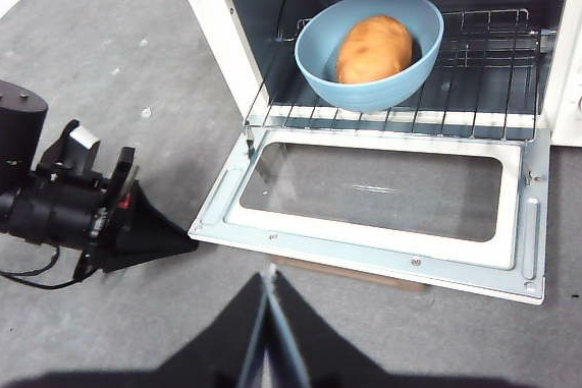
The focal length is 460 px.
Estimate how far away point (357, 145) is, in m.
0.48
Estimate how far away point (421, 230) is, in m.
0.41
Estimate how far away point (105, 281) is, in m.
0.47
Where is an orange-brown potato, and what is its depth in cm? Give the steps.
Location: (374, 49)
Endpoints: (338, 55), (412, 41)
Span in the image = √((412 − 338)² + (55 − 41)²) = 75 px
Actual span ≈ 6.1 cm
Distance from the camera = focal length × actual span / span in the image = 460 × 6.1 / 75 = 37.4 cm
